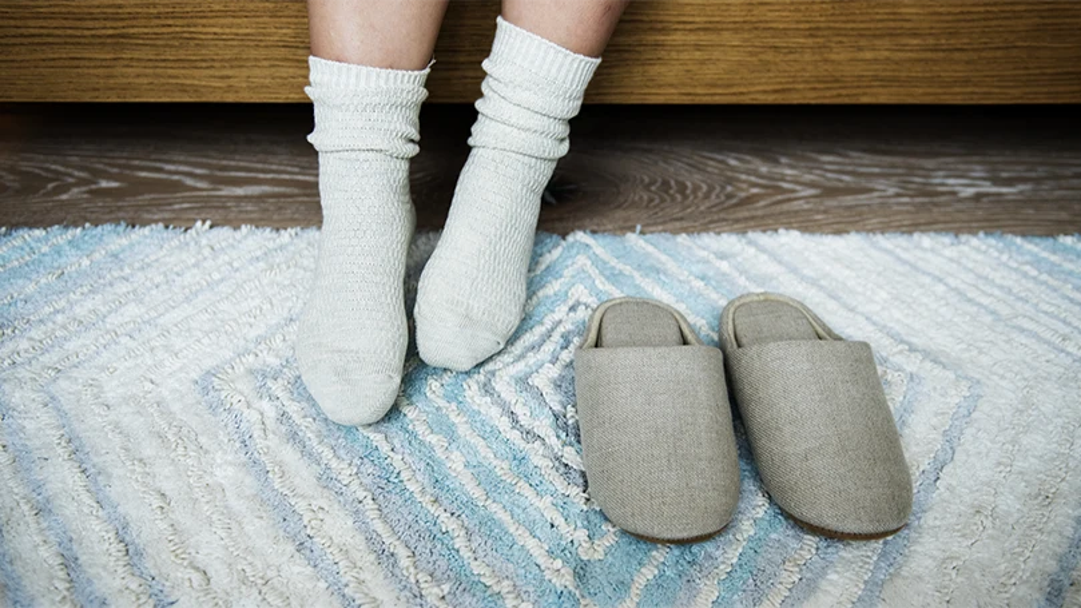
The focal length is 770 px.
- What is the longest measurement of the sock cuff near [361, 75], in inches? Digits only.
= 3.2
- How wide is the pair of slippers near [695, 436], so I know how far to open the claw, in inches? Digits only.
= 8.4
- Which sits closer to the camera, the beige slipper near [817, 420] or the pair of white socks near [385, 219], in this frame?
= beige slipper
